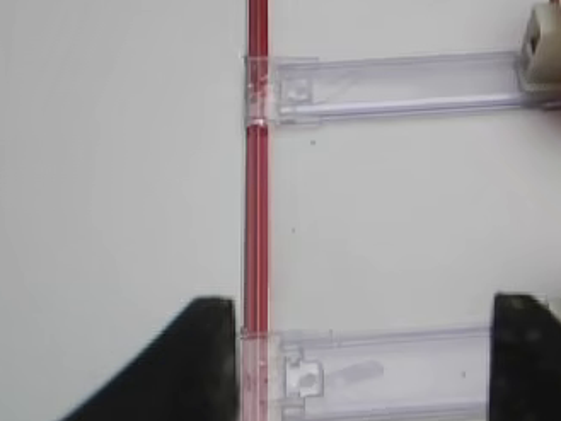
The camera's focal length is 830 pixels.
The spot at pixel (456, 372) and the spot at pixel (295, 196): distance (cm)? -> approx 10 centimetres
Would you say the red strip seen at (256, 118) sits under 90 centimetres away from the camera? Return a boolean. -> true
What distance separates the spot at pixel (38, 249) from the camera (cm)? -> Around 37 centimetres.
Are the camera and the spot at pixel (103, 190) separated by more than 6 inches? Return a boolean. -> true
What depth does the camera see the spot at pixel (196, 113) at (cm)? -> Depth: 40 centimetres.
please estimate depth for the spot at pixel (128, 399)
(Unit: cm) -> Maybe 9 centimetres.
